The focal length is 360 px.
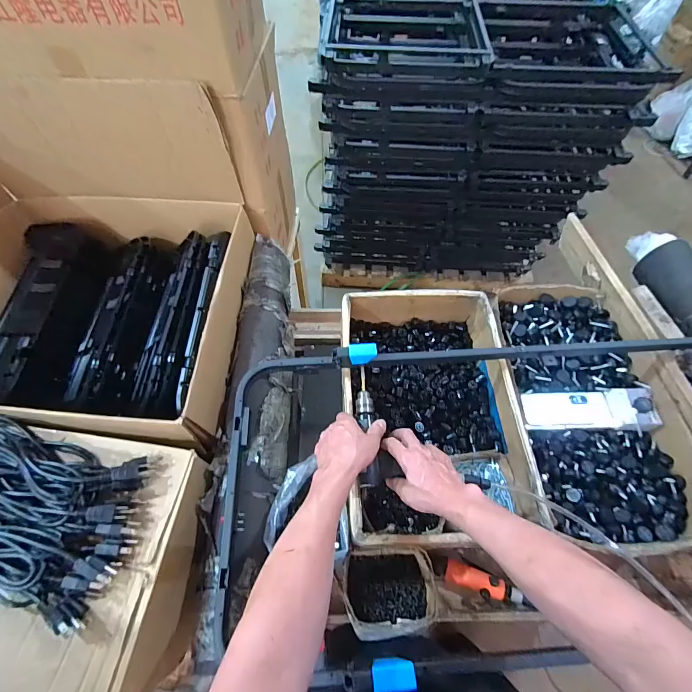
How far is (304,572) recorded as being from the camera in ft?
1.345

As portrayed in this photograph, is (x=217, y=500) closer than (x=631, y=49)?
Yes

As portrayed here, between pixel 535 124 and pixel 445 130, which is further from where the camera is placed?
pixel 535 124

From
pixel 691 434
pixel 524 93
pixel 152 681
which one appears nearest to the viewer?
pixel 152 681

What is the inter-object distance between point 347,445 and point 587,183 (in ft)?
4.979

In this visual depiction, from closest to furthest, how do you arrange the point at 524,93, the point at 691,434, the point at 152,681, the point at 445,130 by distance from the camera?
1. the point at 152,681
2. the point at 691,434
3. the point at 445,130
4. the point at 524,93

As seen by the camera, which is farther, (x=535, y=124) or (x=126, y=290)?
(x=535, y=124)

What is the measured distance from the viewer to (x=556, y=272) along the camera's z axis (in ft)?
6.721

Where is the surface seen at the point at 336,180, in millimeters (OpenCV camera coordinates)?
(-35, -641, 1390)

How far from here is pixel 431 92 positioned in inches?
43.73

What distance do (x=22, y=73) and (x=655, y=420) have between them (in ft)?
4.561

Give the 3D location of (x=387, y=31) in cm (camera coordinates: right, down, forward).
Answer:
(15.7, -118.9, 135.9)

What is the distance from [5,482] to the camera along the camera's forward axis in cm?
55.2

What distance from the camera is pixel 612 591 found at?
35.4cm

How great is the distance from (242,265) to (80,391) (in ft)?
1.401

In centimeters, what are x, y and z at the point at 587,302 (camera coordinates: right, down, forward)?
(62.3, -11.3, 92.8)

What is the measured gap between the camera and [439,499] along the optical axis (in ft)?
1.731

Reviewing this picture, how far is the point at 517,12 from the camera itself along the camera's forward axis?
1.598 meters

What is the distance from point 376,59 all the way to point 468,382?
3.187ft

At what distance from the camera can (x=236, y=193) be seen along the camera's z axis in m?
0.832

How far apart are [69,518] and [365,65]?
1.296m

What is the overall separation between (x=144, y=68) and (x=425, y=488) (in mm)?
842

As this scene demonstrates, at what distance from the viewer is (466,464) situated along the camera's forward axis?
792 mm
